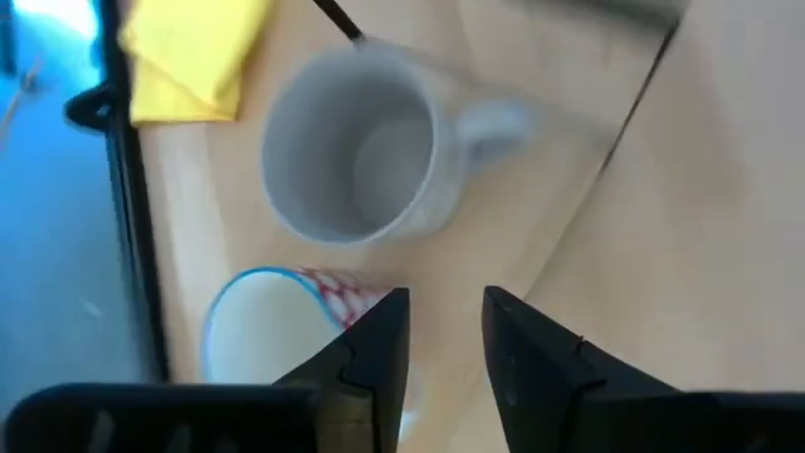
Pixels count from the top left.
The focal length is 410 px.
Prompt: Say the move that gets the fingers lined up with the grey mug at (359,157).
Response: Left by 1.7 inches, up by 0.2 inches

